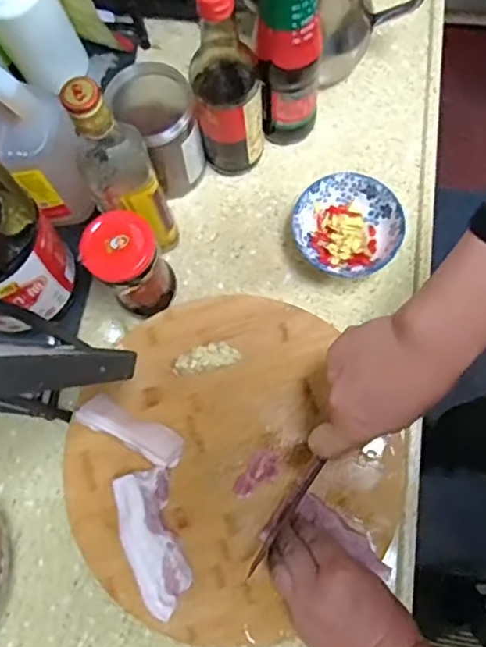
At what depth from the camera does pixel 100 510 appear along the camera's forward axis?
0.591 m

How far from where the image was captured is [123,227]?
52.8 cm

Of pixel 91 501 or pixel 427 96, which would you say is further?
pixel 427 96

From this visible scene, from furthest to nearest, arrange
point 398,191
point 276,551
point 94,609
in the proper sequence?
1. point 398,191
2. point 94,609
3. point 276,551

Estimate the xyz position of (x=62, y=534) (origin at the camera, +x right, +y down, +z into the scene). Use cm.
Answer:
(-17.6, 20.4, 60.5)

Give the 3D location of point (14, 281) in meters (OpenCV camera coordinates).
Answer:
(-0.195, -0.037, 0.518)

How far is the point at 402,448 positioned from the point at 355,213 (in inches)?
9.71

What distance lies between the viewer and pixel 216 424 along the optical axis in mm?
604

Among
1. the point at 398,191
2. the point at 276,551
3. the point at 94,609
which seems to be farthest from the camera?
the point at 398,191

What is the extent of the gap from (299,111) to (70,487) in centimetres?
44.5

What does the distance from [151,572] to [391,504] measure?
0.758 ft

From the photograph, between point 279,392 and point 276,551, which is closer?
point 276,551

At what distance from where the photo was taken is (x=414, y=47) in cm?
73.1

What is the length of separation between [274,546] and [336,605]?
0.083m

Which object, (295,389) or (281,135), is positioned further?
(281,135)

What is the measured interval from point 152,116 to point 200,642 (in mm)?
522

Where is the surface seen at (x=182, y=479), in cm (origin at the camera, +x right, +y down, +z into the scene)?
(-5.8, 14.9, 59.5)

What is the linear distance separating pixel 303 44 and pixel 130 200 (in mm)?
214

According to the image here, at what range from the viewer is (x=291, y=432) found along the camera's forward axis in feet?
1.958

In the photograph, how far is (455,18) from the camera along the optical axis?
1729 mm

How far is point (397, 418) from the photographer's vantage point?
45.7 centimetres

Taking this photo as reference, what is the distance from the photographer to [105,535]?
58.6cm

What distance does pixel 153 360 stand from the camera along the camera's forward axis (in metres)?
0.620
